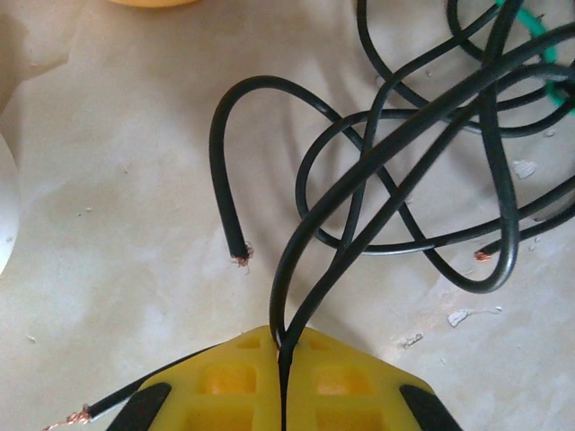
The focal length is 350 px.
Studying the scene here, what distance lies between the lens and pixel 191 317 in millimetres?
108

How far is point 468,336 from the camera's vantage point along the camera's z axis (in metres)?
0.113

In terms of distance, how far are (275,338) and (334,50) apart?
93 mm

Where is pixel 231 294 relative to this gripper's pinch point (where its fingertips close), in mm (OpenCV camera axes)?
(-16, -11, 15)

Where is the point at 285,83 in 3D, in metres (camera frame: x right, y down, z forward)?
(0.001, -0.044, 0.114)

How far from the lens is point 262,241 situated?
111 millimetres

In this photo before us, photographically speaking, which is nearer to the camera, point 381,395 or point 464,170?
point 381,395

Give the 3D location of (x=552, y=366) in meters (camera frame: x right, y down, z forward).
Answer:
(0.088, 0.048, 0.114)

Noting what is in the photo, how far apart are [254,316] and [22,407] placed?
72mm

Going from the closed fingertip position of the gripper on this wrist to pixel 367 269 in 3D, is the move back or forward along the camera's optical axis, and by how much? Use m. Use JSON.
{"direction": "forward", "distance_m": 0.019}

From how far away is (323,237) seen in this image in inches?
4.35

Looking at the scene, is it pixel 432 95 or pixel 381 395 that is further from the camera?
pixel 432 95

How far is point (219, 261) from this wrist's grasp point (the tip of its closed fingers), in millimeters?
33

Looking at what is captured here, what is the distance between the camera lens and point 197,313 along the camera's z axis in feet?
0.354

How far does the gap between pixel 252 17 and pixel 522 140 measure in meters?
0.100

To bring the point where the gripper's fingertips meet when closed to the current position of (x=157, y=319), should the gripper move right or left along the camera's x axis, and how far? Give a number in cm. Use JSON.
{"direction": "left", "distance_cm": 3.8}

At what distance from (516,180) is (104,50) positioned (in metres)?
0.142

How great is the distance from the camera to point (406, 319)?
0.112 m

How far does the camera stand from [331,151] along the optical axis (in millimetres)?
115

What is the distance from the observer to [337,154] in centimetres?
11.5

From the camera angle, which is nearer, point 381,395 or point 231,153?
point 381,395

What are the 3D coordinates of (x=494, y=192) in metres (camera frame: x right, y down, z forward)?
(0.071, -0.009, 0.117)

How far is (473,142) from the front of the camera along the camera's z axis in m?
0.118

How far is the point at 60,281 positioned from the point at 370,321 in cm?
9.6

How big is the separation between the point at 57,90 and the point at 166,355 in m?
0.089
